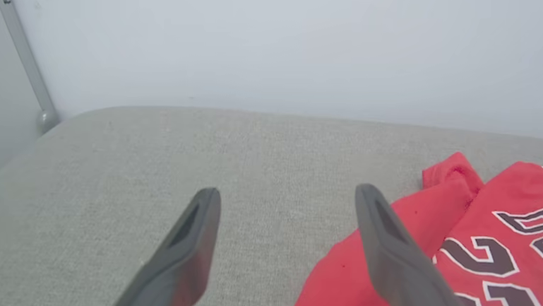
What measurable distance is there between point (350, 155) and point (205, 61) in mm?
347

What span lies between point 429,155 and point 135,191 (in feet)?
1.01

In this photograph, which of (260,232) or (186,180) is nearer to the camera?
(260,232)

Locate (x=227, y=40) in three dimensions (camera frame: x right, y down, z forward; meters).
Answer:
(-0.071, -0.183, 0.586)

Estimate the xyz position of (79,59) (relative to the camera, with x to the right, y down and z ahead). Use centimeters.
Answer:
(-33.6, -16.3, 64.4)

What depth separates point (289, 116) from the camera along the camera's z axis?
1.546 feet

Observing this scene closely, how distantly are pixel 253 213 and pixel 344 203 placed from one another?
8.2 cm

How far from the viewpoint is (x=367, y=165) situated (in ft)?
1.18

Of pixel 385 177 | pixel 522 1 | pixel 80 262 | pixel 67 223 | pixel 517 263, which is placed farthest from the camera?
pixel 522 1

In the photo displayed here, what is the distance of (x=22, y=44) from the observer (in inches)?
24.58

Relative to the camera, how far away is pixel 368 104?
0.61 metres

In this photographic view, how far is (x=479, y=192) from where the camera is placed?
0.29 meters

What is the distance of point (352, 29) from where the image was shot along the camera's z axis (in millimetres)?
546

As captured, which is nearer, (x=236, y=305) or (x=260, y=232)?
(x=236, y=305)

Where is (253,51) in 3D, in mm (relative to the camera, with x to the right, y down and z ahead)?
(-30, -168, 590)

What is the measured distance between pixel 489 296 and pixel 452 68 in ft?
1.49

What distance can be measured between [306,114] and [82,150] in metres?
0.37

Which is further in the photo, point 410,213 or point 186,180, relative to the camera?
point 186,180

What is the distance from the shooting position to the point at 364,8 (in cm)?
52.7

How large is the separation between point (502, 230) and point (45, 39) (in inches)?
28.66

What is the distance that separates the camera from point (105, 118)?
0.47 meters

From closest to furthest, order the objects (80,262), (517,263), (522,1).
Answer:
1. (517,263)
2. (80,262)
3. (522,1)

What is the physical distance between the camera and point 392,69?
1.870 ft
